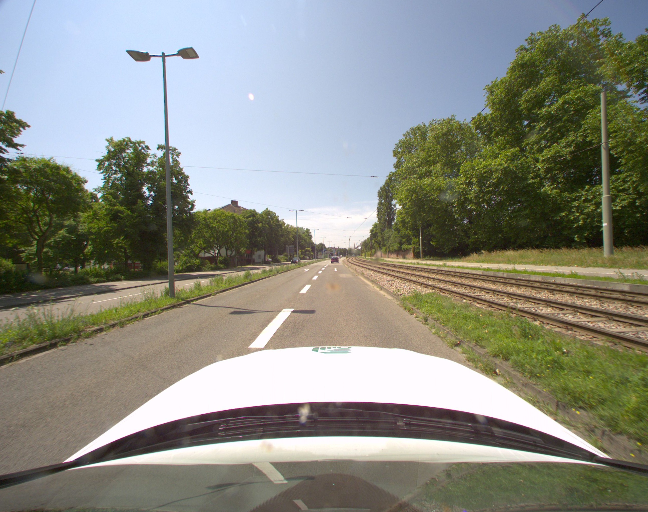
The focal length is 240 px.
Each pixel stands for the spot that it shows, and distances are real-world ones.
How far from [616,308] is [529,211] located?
2193 centimetres

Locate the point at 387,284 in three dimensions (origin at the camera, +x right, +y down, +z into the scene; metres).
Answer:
(2.87, 1.42, 11.74)

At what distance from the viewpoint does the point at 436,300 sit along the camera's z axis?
21.1 feet

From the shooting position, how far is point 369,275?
57.5 feet

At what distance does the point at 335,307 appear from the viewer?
7.06 metres

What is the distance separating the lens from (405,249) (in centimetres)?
4869

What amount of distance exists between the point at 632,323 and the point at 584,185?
28.4 meters

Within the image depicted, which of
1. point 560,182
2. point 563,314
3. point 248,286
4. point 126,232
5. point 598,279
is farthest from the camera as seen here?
point 560,182

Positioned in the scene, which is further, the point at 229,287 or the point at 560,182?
the point at 560,182

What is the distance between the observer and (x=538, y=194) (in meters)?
23.8

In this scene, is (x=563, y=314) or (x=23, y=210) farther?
(x=23, y=210)

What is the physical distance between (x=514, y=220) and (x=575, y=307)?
76.5 feet

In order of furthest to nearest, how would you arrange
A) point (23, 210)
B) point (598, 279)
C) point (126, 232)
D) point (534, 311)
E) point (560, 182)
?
point (560, 182)
point (126, 232)
point (23, 210)
point (598, 279)
point (534, 311)

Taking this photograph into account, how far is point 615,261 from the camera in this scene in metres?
12.7

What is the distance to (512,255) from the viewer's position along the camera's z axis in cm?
2121

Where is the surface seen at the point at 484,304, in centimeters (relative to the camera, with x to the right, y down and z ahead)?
(418, 131, 647)

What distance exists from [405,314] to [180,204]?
25129 mm

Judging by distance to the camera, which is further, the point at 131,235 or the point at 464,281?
the point at 131,235

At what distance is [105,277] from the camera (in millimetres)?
19363

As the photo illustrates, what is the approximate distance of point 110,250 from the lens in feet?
116

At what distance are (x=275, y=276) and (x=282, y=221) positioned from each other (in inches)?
1988

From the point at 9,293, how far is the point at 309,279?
1665 centimetres

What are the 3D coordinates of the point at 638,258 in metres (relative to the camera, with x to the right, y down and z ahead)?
(15.25, 0.17, 11.92)
